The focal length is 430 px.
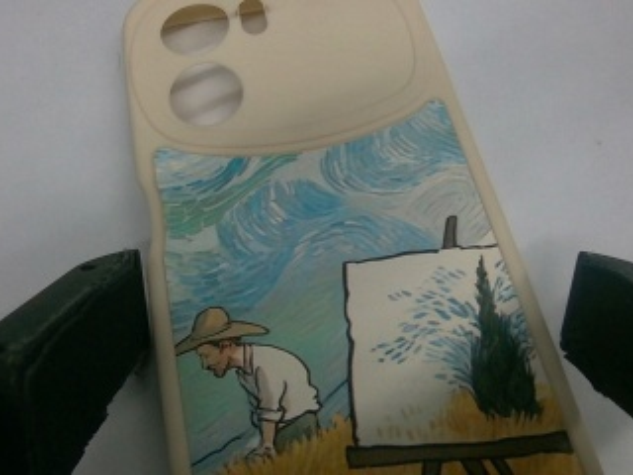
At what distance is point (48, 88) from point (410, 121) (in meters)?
0.102

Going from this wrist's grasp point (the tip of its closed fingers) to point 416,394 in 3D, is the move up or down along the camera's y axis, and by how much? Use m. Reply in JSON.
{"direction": "down", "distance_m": 0.024}

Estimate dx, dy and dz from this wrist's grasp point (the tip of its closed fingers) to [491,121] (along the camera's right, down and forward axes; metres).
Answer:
(0.040, -0.040, 0.007)

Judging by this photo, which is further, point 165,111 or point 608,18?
point 608,18

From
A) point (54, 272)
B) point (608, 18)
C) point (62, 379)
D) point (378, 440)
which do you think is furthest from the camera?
point (608, 18)

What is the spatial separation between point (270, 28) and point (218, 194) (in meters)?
0.050

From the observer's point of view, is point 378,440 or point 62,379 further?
point 378,440

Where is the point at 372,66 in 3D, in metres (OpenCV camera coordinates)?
(0.015, -0.045, 0.113)

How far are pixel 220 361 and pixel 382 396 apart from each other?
0.109ft

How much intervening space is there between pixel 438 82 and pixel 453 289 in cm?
5.5

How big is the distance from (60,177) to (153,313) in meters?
0.052

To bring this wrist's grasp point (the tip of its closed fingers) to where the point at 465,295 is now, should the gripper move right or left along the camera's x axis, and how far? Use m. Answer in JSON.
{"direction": "right", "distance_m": 0.022}

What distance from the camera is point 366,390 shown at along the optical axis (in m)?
0.085

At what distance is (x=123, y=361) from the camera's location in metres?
0.078

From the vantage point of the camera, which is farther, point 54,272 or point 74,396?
point 54,272

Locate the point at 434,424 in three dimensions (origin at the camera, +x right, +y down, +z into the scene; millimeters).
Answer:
(23, 36, 83)

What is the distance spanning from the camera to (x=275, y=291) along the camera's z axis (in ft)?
0.300

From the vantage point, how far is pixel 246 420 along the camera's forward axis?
0.083 m

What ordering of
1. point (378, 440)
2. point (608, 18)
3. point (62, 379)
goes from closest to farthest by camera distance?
point (62, 379), point (378, 440), point (608, 18)

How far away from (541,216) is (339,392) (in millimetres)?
71

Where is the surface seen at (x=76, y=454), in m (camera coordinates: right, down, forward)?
(-0.036, 0.033, 0.064)

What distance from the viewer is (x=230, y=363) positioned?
0.087 metres

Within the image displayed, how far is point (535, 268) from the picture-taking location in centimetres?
10.8

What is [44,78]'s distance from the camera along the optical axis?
0.403 feet

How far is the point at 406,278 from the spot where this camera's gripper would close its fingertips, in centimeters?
2.3

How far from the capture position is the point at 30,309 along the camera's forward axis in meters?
0.064

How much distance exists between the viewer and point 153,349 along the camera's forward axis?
0.088 meters
